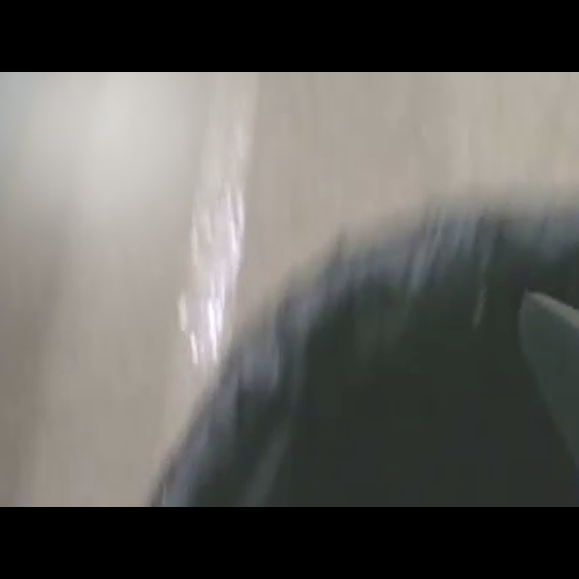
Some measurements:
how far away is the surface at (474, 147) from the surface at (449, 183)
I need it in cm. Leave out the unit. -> 3.5
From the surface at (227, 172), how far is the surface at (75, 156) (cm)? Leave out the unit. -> 13.3
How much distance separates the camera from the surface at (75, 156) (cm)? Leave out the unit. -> 55.3
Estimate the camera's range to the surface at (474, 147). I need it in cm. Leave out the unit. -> 56.0
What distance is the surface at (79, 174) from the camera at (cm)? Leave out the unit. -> 54.7
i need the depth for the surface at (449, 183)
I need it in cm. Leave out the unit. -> 54.6
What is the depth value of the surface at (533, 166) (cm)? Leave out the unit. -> 55.4
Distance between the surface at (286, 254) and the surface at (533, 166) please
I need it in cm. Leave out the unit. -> 20.2
